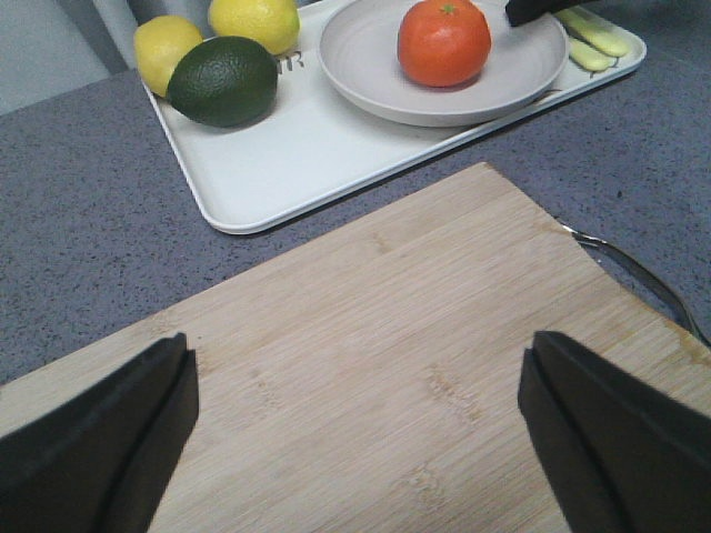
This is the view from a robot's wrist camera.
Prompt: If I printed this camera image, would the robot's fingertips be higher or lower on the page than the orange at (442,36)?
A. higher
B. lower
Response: B

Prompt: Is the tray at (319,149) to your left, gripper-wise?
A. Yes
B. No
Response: A

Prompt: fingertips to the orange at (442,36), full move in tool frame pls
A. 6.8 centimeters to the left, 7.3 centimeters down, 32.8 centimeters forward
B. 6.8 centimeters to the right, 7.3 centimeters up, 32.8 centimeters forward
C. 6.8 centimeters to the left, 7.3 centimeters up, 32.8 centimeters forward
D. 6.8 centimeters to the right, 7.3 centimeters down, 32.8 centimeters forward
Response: B

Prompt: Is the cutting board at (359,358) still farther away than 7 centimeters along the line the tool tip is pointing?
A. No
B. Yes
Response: B

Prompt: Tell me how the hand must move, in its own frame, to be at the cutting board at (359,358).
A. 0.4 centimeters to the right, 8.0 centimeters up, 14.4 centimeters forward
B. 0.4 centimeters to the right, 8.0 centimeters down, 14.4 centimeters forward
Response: B

